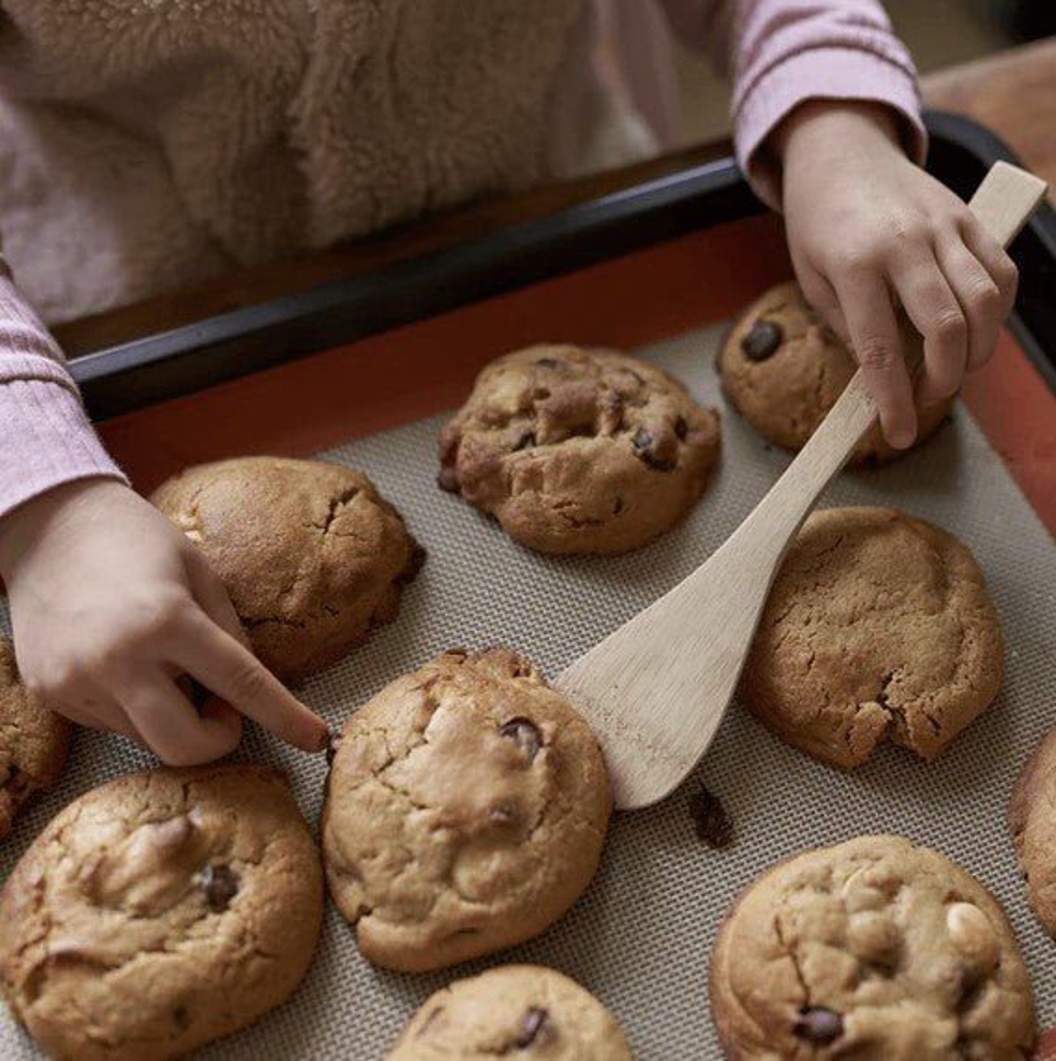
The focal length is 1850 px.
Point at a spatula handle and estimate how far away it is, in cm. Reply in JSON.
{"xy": [858, 403], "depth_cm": 54.3}
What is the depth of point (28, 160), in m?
0.623
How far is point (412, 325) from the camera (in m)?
0.614
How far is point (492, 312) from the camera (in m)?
0.619
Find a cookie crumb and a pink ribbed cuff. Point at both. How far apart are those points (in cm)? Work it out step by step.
Cookie crumb: at (711, 818), depth ≈ 52.1 cm
Pink ribbed cuff: at (821, 86), depth ≈ 57.3 cm
Offset in the image plane ≈ 22.3 cm
Depth offset = 57.3 - 52.1 = 5.2 cm
Distance = √(offset in the image plane² + depth offset²) = √(22.3² + 5.2²) = 22.9 cm
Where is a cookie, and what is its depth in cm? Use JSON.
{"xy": [463, 813], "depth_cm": 49.2}
